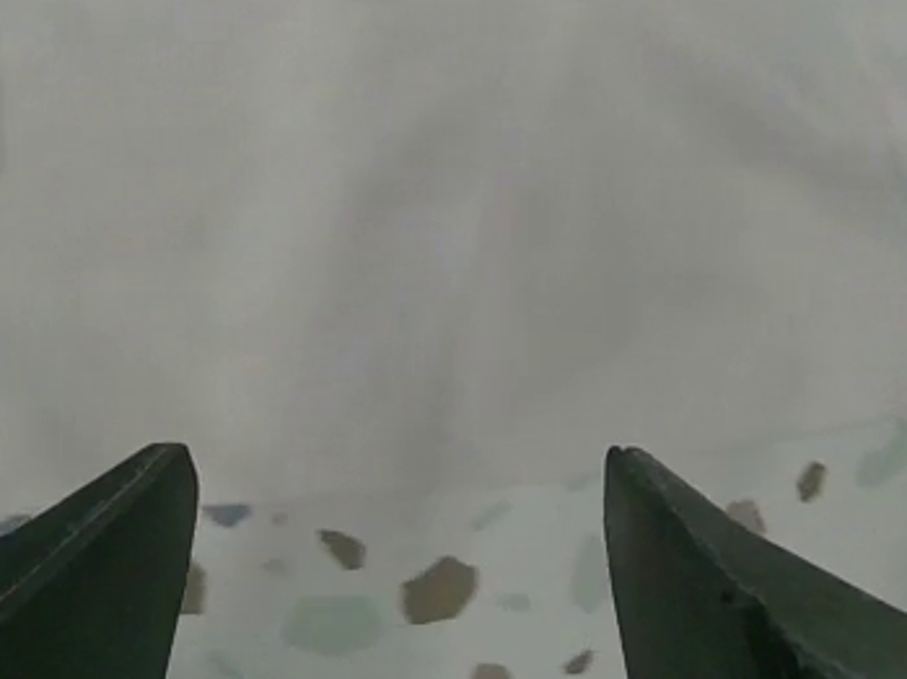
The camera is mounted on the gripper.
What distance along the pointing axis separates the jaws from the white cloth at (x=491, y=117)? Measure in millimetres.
94 millimetres forward.

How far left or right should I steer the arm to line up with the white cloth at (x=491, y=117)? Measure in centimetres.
Approximately 1.7 centimetres to the right.

